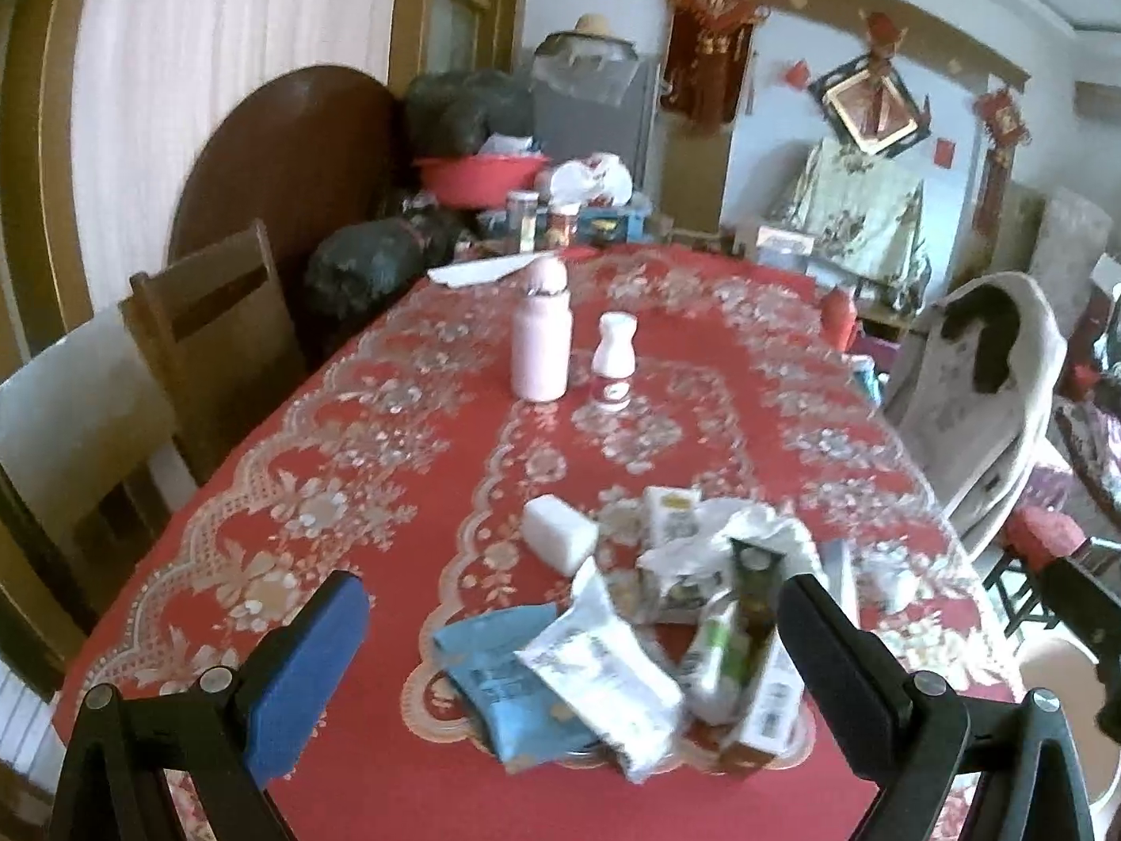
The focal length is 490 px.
Not the length, the width: how wide is the white foam block at (559, 534)? Answer in inches. Answer in JSON. -> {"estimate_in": 2.5}
depth of the white foam block at (559, 534)
Answer in inches. Answer in JSON. -> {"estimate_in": 14.0}
Given the blue snack packet and the white bottle at (616, 358), return the one closer to the camera. Answer in JSON. -> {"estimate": "blue snack packet"}
